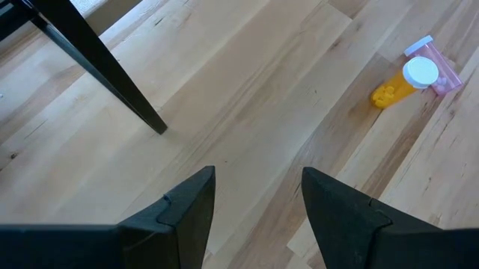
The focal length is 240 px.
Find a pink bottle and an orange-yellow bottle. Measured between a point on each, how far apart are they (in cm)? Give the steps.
Pink bottle: pixel (423, 48), depth ≈ 26.2 cm
Orange-yellow bottle: pixel (418, 75), depth ≈ 20.3 cm
Difference in the image plane ≈ 6.6 cm
Depth difference = 26.2 − 20.3 = 5.9 cm
Straight-line distance = √(difference in the image plane² + depth difference²) = √(6.6² + 5.9²) = 8.9 cm
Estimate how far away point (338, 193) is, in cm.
7.9
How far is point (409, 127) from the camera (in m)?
0.257
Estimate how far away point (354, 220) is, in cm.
6.8
